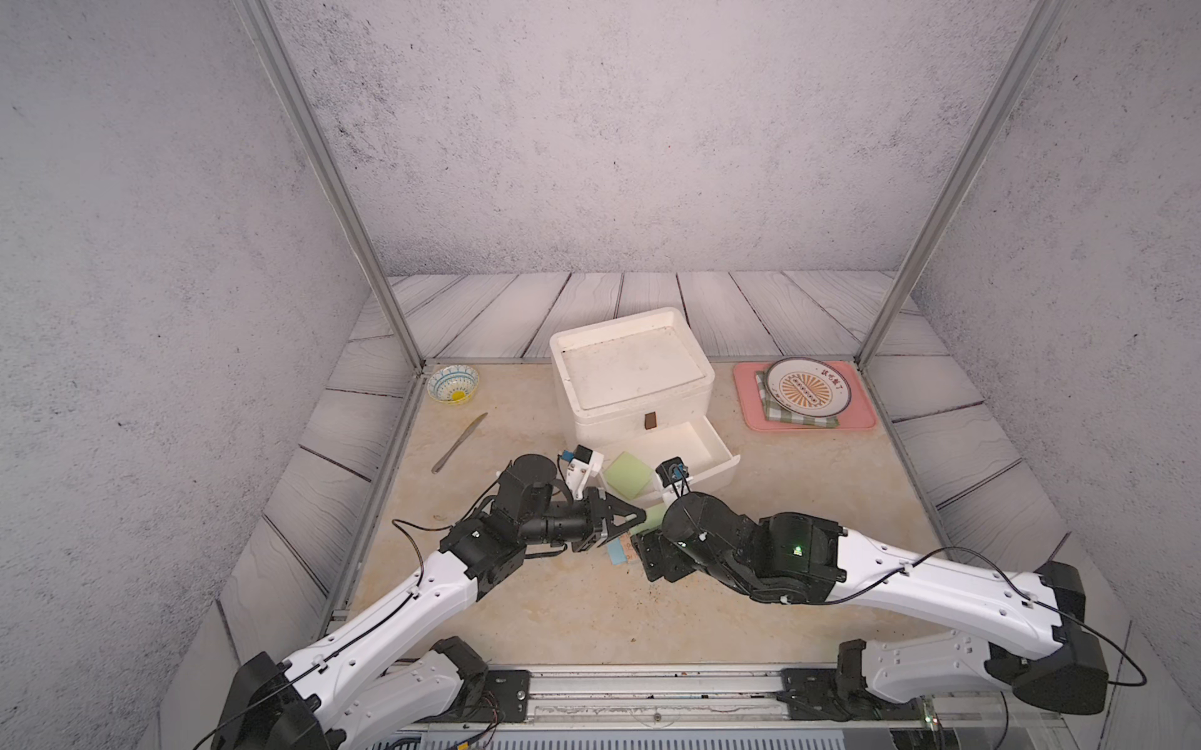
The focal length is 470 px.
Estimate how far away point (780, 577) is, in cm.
46.4
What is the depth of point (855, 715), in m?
0.66
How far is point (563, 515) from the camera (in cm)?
63.7
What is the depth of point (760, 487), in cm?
101.2
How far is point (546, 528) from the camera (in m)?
0.63
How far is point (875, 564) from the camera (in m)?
0.45
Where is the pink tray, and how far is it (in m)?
(859, 414), 1.112 m
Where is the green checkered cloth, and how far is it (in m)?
(773, 412), 1.104 m
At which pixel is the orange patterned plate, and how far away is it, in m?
(811, 387), 1.160 m
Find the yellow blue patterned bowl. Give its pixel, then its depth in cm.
(451, 384), 117.0 cm
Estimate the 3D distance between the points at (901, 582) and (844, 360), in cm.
92.8
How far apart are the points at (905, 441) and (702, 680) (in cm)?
74.2
